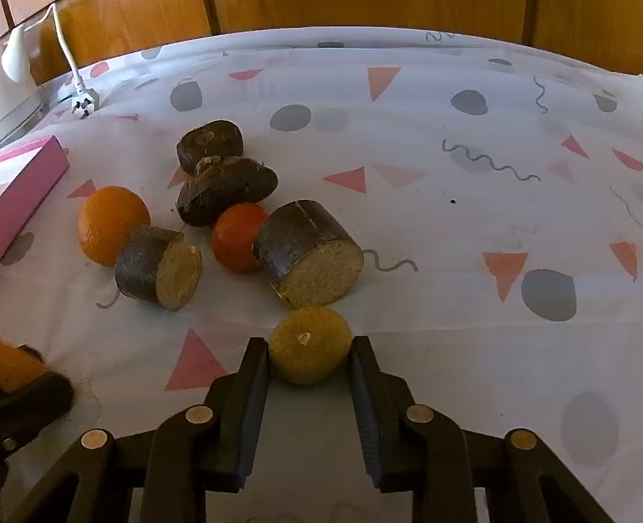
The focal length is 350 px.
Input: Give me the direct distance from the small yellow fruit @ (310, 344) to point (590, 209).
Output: My estimate is 18.6 cm.
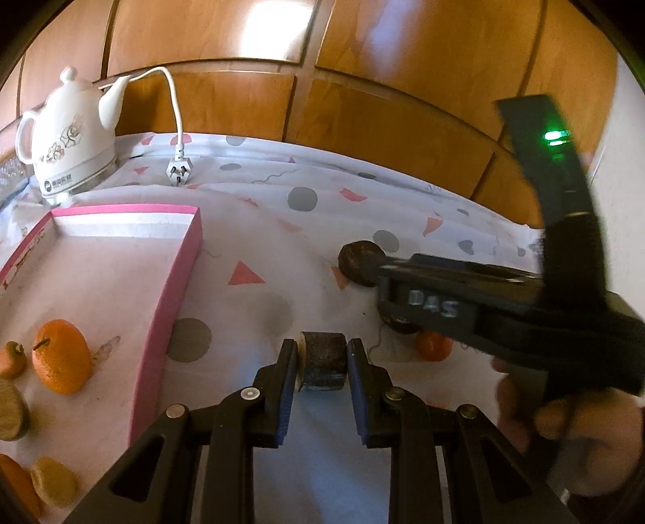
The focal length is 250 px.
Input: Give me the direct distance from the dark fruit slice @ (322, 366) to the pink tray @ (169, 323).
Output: My estimate is 8.9 cm.
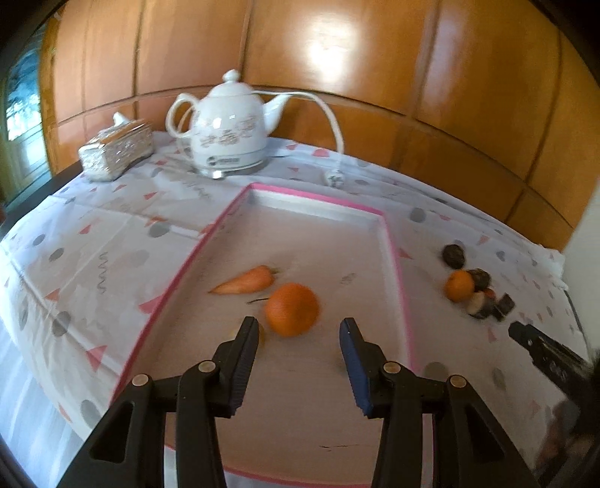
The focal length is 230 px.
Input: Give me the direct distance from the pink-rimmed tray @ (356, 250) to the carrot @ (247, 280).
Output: My estimate is 13.6 cm.
